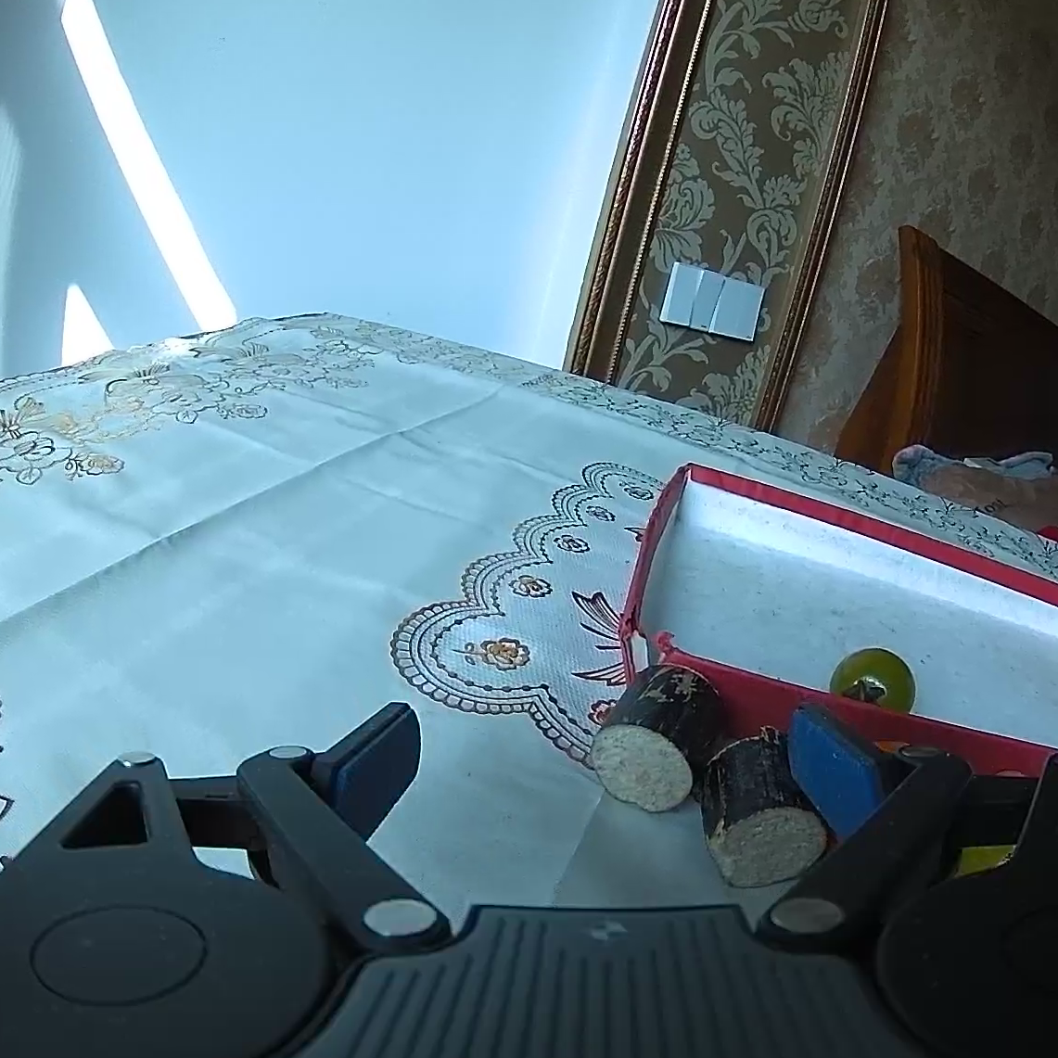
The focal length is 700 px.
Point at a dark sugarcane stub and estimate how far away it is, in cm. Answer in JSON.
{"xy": [667, 726], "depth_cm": 18.9}
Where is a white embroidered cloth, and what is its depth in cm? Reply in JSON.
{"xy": [203, 551], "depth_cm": 24.9}
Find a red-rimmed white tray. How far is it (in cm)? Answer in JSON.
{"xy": [759, 584], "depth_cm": 35.0}
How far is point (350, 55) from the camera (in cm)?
64.2
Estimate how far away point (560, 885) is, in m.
0.162
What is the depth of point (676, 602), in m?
0.312
